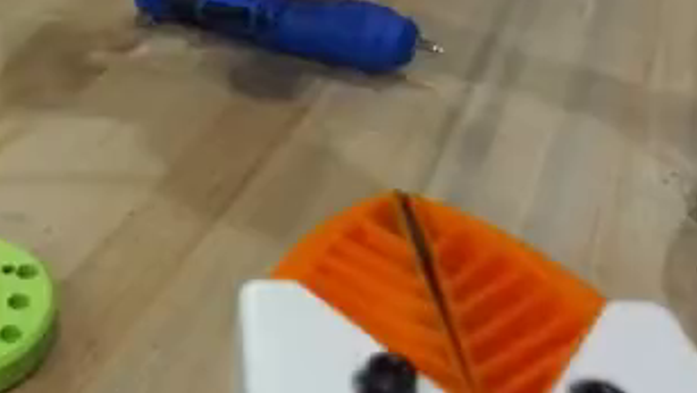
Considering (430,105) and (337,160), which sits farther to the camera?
(430,105)

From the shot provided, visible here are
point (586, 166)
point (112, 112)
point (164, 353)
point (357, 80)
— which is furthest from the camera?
point (357, 80)

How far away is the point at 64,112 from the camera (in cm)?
50.0

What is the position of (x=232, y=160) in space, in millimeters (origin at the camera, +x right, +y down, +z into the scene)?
(-69, -22, 491)

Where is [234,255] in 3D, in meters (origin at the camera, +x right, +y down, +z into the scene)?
(-0.059, 0.031, 0.427)

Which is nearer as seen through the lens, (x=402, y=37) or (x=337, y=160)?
(x=337, y=160)

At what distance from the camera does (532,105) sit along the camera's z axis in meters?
0.600

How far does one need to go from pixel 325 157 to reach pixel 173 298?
15.4cm

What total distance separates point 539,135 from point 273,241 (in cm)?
21.7

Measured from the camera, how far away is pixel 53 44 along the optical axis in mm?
564

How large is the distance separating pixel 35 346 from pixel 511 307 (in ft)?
0.843

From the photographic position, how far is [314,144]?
1.701 ft

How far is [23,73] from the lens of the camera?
1.733 ft

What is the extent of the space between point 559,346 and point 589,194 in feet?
1.343

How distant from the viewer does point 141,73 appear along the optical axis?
1.808 ft

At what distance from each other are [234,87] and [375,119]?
97 millimetres

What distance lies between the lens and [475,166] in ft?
1.737

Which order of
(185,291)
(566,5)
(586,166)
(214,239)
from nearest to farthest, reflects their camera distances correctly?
(185,291) < (214,239) < (586,166) < (566,5)

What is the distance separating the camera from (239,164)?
1.601ft

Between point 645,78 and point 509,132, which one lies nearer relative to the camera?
point 509,132

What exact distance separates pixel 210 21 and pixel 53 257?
0.827 feet

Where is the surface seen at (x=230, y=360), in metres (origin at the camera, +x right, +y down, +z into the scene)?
(-0.053, 0.074, 0.372)

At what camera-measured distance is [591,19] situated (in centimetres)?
73.0
